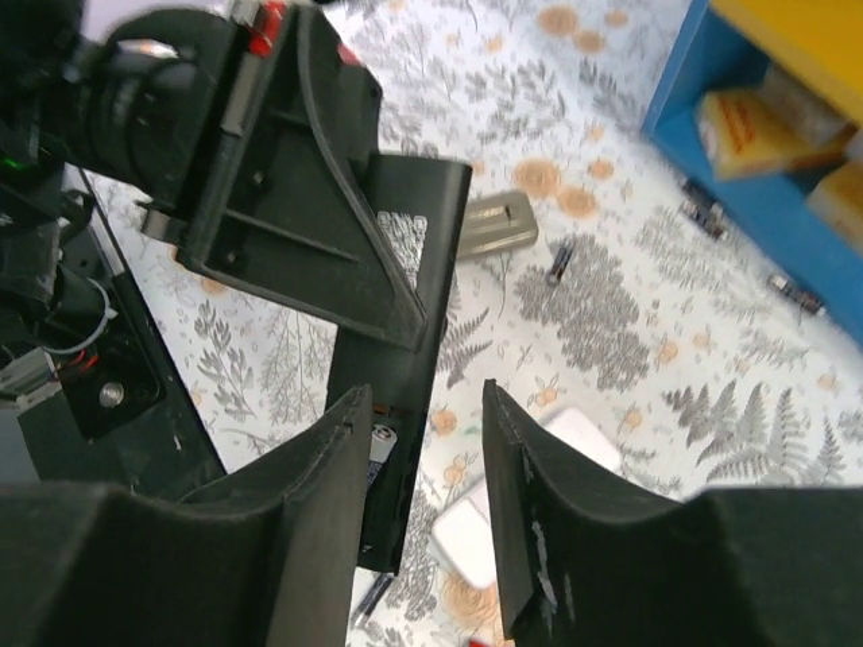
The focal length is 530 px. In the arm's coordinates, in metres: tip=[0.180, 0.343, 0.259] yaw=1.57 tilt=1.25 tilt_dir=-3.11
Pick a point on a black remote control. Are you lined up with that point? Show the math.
Black remote control: at (411, 255)
Where the gripper would land if it went straight down: (463, 482)
Offset right in the picture ≈ -0.007 m
Offset up in the picture ≈ 0.055 m
Picture right, in the arm's axes = (cos(yaw), sin(yaw)) = (cos(1.57), sin(1.57)) = (0.001, 1.000)
Picture up, in the arm's axes = (-sin(yaw), cos(yaw)) = (-1.000, 0.001)
Move = offset right × picture right + offset up × picture up = -0.007 × (0.001, 1.000) + 0.055 × (-1.000, 0.001) = (-0.055, -0.007) m
Target = tip + move = (0.180, 0.343) + (-0.055, -0.007) = (0.125, 0.336) m
Length of the move = √((-0.055)² + (-0.007)²) = 0.055 m
Lined up (within 0.02 m)? 0.055 ≥ 0.02, so no
